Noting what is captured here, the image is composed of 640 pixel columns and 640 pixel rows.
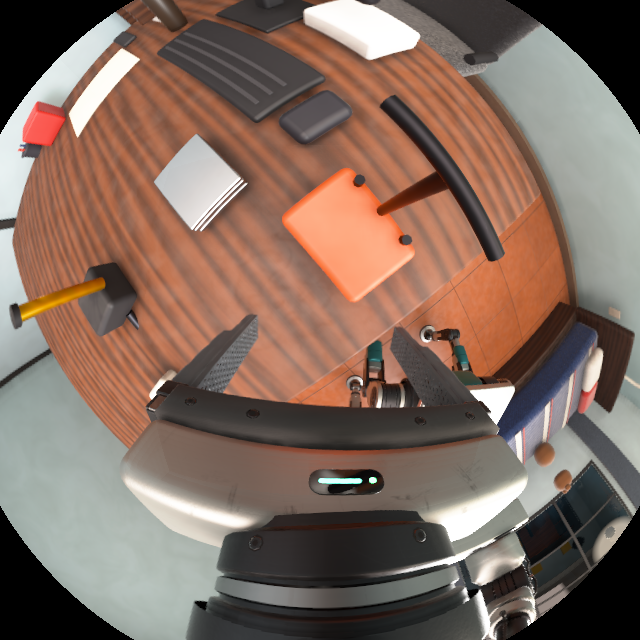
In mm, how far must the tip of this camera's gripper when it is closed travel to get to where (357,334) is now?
148

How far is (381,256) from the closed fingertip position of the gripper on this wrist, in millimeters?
104

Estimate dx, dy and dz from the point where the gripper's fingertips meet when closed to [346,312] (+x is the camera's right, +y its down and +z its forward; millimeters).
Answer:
(34, -23, 126)

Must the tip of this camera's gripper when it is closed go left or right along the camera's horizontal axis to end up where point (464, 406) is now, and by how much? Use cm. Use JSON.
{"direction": "right", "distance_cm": 5.5}

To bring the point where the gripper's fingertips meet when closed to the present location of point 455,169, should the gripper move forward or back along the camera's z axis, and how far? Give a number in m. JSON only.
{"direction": "back", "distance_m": 0.133}

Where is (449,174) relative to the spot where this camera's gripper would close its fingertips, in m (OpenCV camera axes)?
(0.056, -0.081, -0.130)

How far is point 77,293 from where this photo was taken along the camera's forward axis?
18.5 centimetres

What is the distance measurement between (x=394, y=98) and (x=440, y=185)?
51 mm

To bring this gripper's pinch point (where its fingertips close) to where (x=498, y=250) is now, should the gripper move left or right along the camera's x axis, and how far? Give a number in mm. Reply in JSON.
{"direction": "right", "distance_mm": 89}

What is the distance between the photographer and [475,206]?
0.081 meters

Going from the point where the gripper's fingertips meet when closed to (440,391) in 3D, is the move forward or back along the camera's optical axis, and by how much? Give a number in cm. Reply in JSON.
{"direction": "back", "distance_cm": 9.7}

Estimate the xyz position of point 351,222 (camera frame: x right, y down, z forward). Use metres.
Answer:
(0.033, -0.103, 0.218)

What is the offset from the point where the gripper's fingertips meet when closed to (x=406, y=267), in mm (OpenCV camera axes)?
(124, -90, 103)

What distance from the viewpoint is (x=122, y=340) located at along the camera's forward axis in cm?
35.4

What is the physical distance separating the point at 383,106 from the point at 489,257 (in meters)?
0.095

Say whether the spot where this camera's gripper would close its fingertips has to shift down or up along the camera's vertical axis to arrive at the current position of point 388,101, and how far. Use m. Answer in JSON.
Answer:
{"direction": "up", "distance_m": 0.115}

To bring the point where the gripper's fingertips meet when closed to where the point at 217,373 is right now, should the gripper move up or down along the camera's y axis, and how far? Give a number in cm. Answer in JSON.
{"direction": "down", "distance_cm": 1.9}

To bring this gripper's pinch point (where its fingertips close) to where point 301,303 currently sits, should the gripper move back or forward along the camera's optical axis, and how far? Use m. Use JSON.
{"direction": "forward", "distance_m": 0.122}

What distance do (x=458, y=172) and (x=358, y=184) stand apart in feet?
0.458

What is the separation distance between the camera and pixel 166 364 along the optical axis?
0.368 metres
